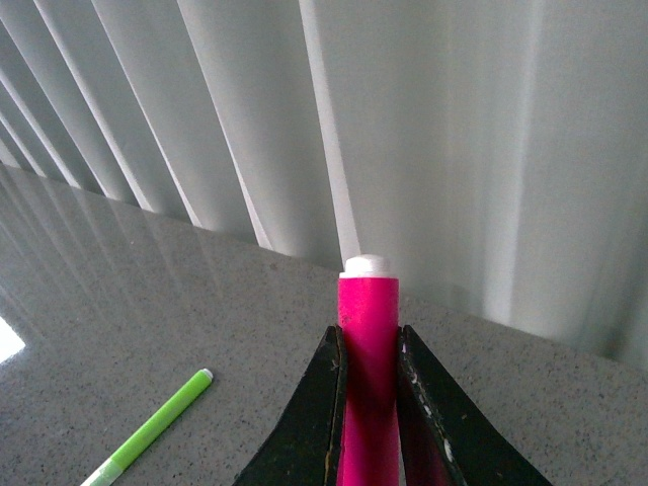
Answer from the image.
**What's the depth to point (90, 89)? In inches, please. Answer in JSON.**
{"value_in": 22.5}

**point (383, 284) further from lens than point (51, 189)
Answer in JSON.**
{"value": false}

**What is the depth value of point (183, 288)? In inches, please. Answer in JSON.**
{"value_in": 20.3}

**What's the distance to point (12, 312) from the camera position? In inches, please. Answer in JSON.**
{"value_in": 21.4}

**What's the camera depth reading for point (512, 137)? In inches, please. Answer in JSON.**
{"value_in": 10.4}

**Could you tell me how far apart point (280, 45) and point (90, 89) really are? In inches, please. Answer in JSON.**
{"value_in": 14.1}

